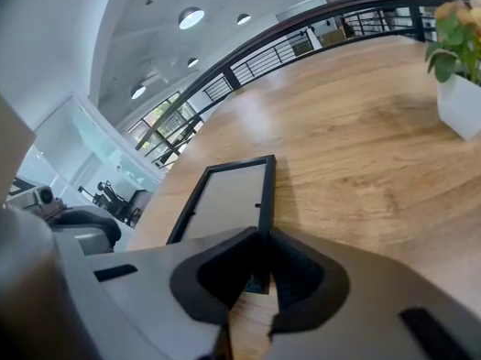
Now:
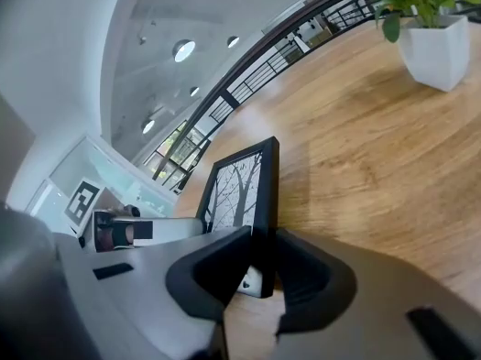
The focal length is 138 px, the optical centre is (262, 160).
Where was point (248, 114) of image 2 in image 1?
[249, 102]
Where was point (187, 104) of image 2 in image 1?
[182, 75]
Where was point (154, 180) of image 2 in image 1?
[137, 150]
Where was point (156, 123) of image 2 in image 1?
[147, 90]
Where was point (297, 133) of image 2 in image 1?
[314, 137]
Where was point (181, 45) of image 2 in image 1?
[189, 12]
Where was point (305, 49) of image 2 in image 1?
[316, 44]
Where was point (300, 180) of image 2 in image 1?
[320, 193]
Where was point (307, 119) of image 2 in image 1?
[327, 124]
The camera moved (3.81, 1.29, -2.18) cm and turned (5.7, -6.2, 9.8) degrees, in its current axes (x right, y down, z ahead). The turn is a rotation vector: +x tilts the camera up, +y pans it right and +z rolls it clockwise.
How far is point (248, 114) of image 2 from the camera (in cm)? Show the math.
Match in image 1: (249, 102)
Lens distortion: small
Without the rotation = (249, 102) rotated by (-5.7, 6.2, -9.8) degrees = (256, 120)
Parallax in x = 256 - 248 = 8 px, too small to triangulate
Estimated depth ~ 51.6 cm
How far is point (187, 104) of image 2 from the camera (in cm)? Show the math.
Match in image 1: (182, 75)
Lens distortion: too large to triangulate
Estimated depth ~ 558.5 cm
